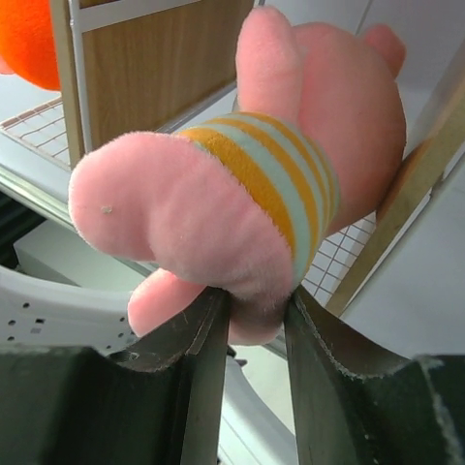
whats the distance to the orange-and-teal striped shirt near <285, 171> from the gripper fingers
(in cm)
5 cm

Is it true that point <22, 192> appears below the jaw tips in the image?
no

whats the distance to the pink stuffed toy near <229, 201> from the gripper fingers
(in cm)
5 cm

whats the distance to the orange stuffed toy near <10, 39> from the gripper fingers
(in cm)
18 cm

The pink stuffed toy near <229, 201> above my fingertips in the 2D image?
yes

